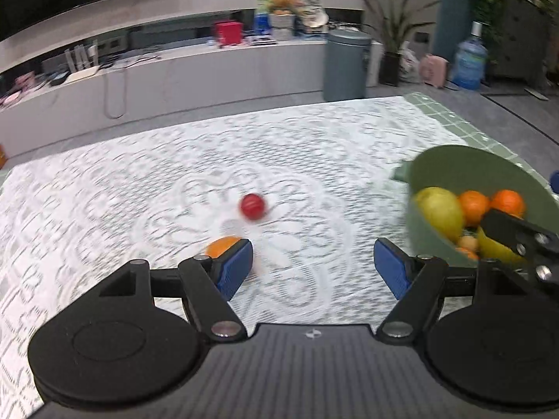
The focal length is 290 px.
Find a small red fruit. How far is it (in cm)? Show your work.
Pixel: (252, 205)
Endpoints: (240, 211), (266, 202)
Span in the image = sqrt((266 - 240)^2 + (211 - 202)^2) = 28 px
True span: about 3.1 cm
Distance = focal length * true span / span in the image = 290 * 3.1 / 28 = 32.1 cm
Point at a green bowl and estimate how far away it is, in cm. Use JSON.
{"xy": [471, 163], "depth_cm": 33.3}
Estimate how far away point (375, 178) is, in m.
0.404
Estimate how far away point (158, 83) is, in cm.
130.7
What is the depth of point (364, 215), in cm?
34.3
